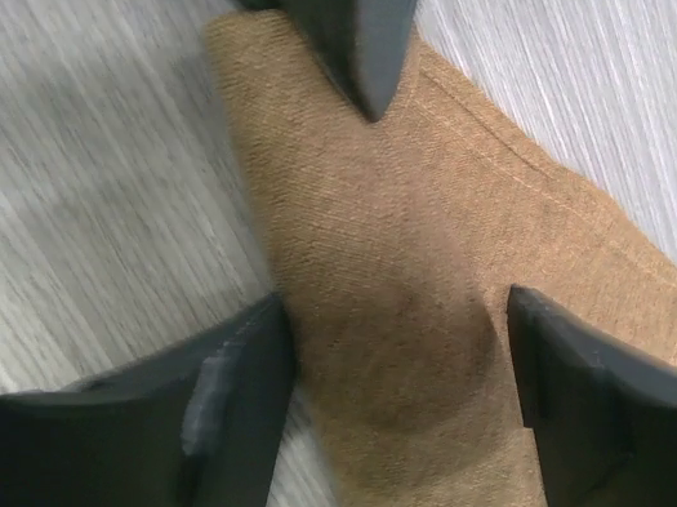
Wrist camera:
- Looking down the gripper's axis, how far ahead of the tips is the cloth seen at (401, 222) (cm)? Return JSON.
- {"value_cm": 0.9}
